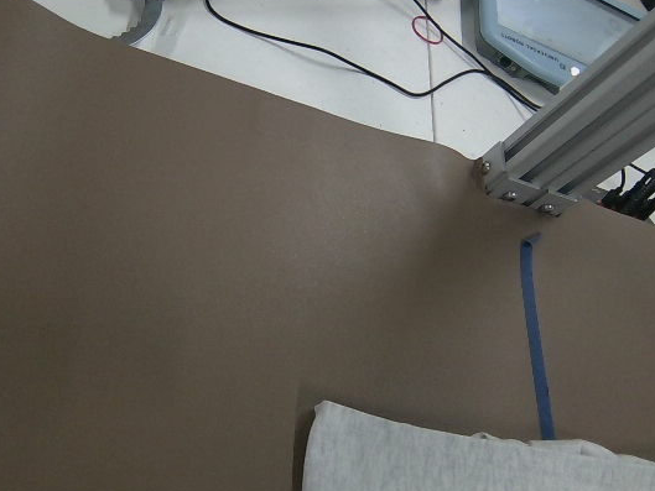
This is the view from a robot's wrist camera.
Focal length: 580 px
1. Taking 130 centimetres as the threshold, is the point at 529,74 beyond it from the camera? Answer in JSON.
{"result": false}
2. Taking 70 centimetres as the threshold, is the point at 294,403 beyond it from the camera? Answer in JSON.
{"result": false}
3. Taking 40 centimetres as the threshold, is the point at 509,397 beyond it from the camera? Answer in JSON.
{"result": false}
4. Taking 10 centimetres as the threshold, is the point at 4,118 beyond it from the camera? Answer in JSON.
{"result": true}
